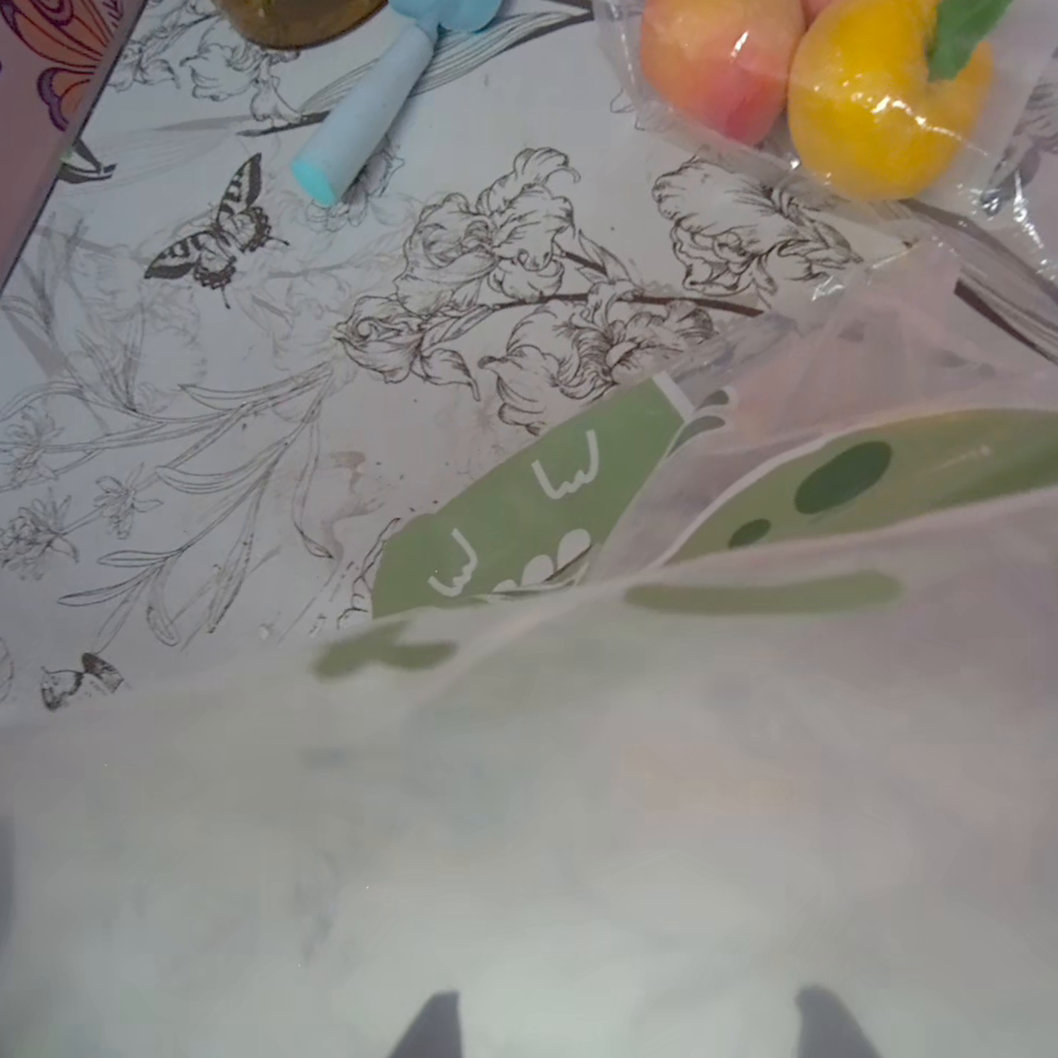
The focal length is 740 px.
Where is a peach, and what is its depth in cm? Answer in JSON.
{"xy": [722, 20], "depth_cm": 28.6}
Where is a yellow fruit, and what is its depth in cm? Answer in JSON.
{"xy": [882, 125], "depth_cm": 27.4}
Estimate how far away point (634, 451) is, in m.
0.326
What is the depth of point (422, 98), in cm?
39.7
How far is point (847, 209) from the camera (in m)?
0.329
